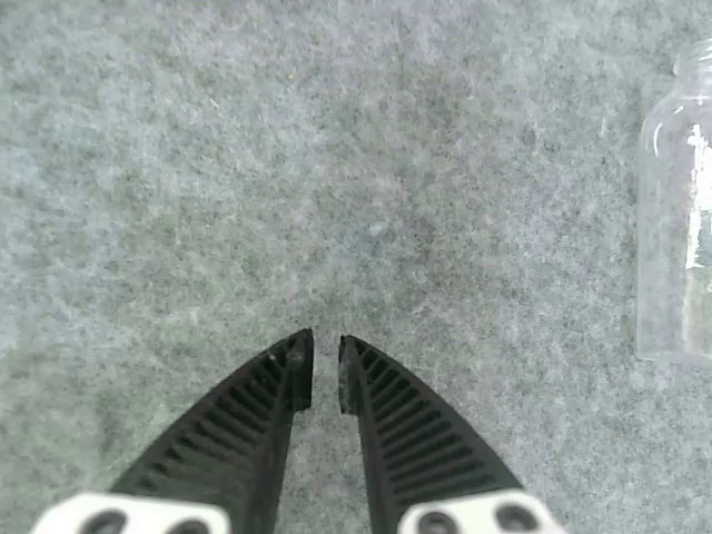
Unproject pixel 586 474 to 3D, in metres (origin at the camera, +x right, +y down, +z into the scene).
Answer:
(0.073, 0.069, 0.167)

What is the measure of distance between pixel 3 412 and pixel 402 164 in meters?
0.125

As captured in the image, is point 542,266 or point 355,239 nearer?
point 355,239

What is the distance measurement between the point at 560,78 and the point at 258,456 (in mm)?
166

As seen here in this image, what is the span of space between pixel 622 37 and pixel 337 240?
0.146 metres

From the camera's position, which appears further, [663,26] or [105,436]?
[663,26]

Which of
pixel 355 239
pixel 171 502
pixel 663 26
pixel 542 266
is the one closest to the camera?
pixel 171 502

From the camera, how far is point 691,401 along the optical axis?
0.185m

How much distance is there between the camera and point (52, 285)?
0.408 ft

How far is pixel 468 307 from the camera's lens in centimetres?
16.0

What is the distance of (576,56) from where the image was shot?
18.8 centimetres

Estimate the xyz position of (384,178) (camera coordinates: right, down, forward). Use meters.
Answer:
(0.006, -0.028, 0.157)

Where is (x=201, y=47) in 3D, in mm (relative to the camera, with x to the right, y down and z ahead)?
(-47, -63, 144)

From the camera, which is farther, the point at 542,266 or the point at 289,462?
the point at 542,266

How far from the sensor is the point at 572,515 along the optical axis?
163 millimetres

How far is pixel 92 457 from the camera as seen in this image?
0.123 metres

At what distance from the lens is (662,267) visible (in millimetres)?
188

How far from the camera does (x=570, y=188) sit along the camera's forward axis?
179 millimetres

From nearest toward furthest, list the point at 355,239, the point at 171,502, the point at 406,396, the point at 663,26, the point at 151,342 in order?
the point at 171,502 < the point at 406,396 < the point at 151,342 < the point at 355,239 < the point at 663,26

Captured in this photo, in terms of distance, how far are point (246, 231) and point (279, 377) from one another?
4.6 centimetres

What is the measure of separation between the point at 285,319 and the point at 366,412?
0.155 feet

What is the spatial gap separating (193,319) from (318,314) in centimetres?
3.4

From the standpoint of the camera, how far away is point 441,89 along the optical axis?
0.549ft
